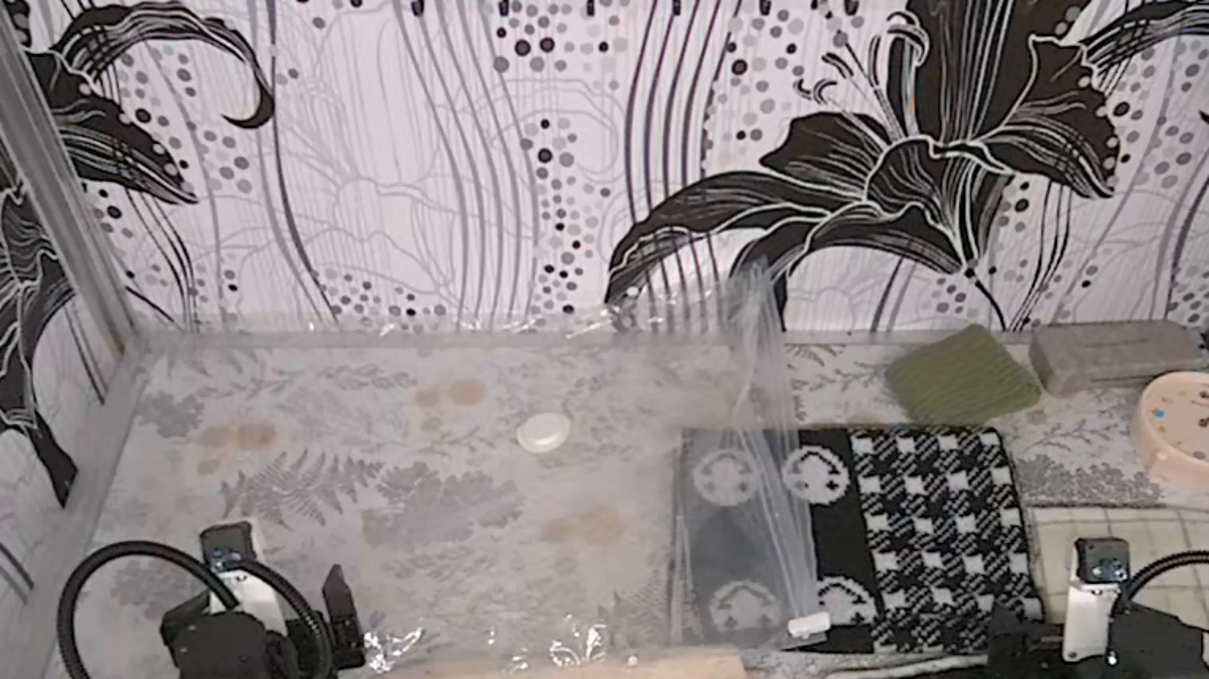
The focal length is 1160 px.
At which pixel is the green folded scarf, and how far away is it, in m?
(962, 377), 1.151 m
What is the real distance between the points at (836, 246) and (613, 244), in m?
0.232
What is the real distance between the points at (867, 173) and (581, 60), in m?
0.301
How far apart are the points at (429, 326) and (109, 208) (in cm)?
33.5
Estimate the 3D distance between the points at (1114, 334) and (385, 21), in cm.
78.7
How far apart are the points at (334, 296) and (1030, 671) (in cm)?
78.2
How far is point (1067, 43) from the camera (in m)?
1.018
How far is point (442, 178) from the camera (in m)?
1.120
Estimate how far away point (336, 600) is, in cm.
86.9
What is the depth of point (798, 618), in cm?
89.6
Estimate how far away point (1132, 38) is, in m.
1.018
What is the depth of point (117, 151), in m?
1.091
